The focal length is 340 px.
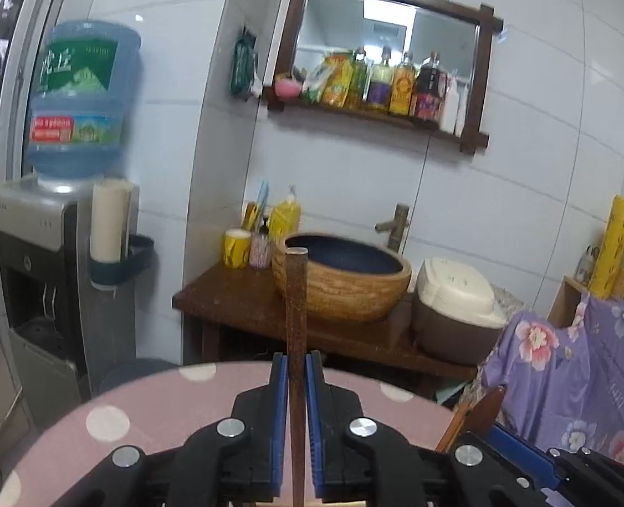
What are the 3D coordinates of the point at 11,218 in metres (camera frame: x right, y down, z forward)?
(-0.705, -0.100, 0.565)

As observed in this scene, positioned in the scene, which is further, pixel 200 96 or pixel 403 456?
pixel 200 96

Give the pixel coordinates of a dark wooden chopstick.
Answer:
(296, 324)

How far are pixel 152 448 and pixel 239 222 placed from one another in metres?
0.92

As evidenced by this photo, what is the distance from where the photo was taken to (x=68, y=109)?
552 millimetres

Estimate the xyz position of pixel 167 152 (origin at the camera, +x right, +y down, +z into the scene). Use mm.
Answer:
(-361, -261, 780)

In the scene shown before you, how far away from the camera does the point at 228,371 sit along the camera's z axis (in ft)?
1.89

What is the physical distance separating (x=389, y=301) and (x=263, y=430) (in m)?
0.78

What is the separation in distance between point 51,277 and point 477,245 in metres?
1.29

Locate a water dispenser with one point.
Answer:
[58, 258]

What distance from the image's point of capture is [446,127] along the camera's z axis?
957mm

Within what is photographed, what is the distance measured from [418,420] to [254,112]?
1.03 meters

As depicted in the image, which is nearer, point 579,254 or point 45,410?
point 45,410

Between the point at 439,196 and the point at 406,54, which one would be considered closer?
the point at 406,54

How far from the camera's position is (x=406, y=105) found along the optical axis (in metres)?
0.96

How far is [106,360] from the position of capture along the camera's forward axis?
0.80 metres

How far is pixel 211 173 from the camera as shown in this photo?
902 mm

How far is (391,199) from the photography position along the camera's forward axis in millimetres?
1127

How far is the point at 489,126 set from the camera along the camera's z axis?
1.00 meters
